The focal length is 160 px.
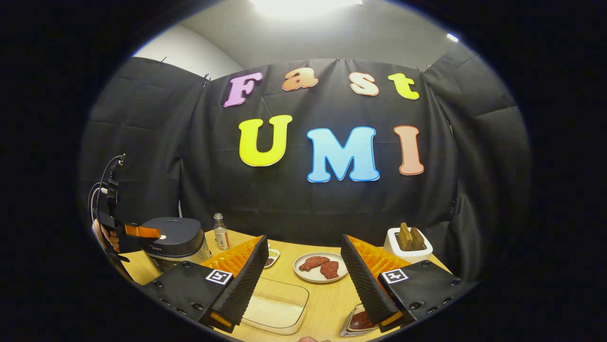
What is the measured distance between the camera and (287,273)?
0.433m

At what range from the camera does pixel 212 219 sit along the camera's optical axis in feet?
2.717

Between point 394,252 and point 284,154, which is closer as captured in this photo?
point 394,252

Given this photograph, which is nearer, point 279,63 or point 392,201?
point 392,201

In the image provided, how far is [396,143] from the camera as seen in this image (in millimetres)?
697

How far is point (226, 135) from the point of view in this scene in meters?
0.822

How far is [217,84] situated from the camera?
0.873m

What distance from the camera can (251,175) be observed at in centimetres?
79.3

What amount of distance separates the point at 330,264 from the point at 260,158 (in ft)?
2.141

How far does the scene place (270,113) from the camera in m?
0.796

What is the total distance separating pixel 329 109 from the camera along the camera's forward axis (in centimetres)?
76.1

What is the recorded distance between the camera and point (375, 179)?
27.67 inches

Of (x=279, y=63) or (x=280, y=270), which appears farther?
(x=279, y=63)

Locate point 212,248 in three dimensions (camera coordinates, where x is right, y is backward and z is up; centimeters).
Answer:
(-44.4, -54.0, -39.8)

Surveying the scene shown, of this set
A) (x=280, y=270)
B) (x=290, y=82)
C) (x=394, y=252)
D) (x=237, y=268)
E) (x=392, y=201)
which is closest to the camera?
(x=237, y=268)

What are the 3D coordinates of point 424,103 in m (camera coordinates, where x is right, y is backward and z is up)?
(0.781, -0.668, 0.533)

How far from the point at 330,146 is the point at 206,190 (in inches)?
31.73

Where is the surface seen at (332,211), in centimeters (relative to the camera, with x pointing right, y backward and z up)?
(13.2, -72.5, -20.5)

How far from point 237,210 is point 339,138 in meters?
0.721

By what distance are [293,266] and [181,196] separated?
0.854 meters

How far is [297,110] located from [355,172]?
0.491 m

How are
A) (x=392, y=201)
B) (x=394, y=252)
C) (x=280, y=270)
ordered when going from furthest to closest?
(x=392, y=201)
(x=280, y=270)
(x=394, y=252)

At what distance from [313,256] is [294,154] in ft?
1.813
